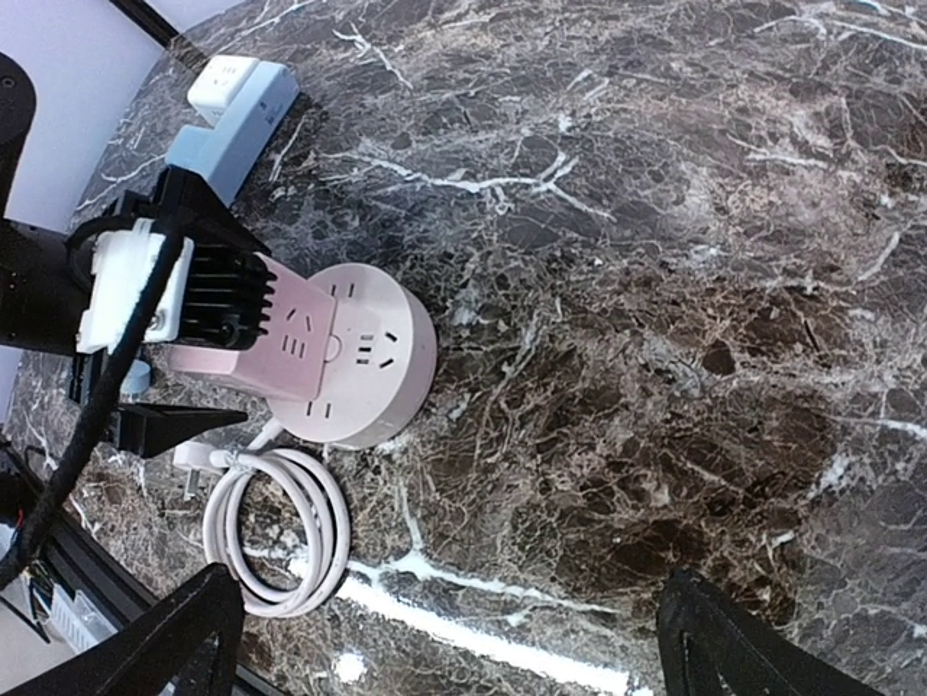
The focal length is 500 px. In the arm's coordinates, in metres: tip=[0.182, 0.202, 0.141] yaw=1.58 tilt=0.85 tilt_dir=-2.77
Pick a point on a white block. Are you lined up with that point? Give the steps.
White block: at (220, 80)
Spot straight below the gripper: (561, 553)
Offset right in the picture ≈ -0.248 m
Offset up in the picture ≈ 0.362 m
Picture right, in the arm's axes = (cos(yaw), sin(yaw)) = (cos(1.58), sin(1.58)) = (-0.009, 1.000)
Picture up, in the arm's axes = (-sin(yaw), cos(yaw)) = (-1.000, -0.009)
Move = offset right × picture right + offset up × picture up = -0.248 × (-0.009, 1.000) + 0.362 × (-1.000, -0.009) = (-0.360, -0.251) m
New position = tip + move = (0.182, 0.202) + (-0.360, -0.251) = (-0.178, -0.049) m
Distance to move = √((-0.360)² + (-0.251)²) = 0.439 m
Lined up (within 0.02 m)? 0.439 ≥ 0.02, so no
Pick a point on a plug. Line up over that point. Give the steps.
Plug: at (297, 348)
Spot straight below the gripper: (561, 553)
Offset right in the picture ≈ -0.114 m
Offset up in the picture ≈ 0.097 m
Picture right, in the arm's axes = (cos(yaw), sin(yaw)) = (cos(1.58), sin(1.58)) = (-0.009, 1.000)
Picture up, in the arm's axes = (-sin(yaw), cos(yaw)) = (-1.000, -0.009)
Move = offset right × picture right + offset up × picture up = -0.114 × (-0.009, 1.000) + 0.097 × (-1.000, -0.009) = (-0.096, -0.115) m
New position = tip + move = (0.182, 0.202) + (-0.096, -0.115) = (0.086, 0.087) m
Distance to move = √((-0.096)² + (-0.115)²) = 0.150 m
Already lined up (within 0.02 m)? 0.150 ≥ 0.02, so no
